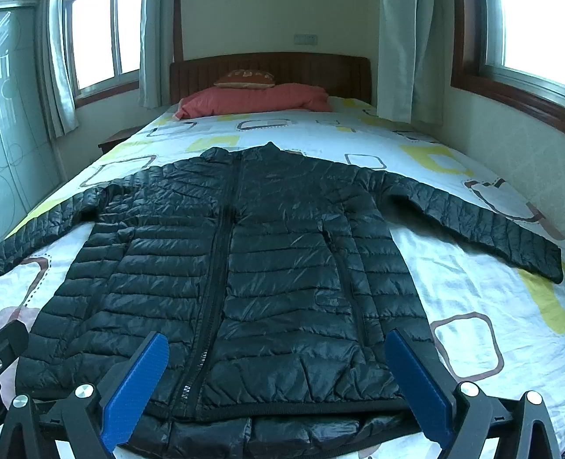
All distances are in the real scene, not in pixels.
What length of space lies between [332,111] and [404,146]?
2.153 ft

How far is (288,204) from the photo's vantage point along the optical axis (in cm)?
47.1

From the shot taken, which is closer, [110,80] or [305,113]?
[305,113]

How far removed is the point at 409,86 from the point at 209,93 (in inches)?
42.93

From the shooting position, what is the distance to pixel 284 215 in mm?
443

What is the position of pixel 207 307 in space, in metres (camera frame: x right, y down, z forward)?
(-0.086, 0.088, 0.293)

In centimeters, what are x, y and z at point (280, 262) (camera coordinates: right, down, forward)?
(-0.3, 4.3, 35.2)

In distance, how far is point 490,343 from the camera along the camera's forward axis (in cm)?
24.2

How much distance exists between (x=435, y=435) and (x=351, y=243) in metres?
0.340

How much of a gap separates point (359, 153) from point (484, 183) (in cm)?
39.7

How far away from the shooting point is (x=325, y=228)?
41.0cm

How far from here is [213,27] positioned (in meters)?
1.565

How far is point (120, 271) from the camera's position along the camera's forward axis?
0.332 metres

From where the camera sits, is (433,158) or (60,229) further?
(433,158)

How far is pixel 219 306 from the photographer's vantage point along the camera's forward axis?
297mm

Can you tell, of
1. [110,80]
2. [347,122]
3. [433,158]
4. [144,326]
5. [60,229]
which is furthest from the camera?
[110,80]

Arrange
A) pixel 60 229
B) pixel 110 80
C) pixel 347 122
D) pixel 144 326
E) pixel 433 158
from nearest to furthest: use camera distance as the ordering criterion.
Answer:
1. pixel 144 326
2. pixel 60 229
3. pixel 433 158
4. pixel 347 122
5. pixel 110 80

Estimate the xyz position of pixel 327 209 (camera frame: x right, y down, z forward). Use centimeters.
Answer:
(7.6, -3.5, 46.0)

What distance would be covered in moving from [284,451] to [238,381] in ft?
0.239

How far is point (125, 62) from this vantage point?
1.681 metres

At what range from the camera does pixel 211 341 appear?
0.839 ft

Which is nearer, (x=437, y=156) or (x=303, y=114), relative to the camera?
(x=437, y=156)

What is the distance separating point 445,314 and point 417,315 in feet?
0.167
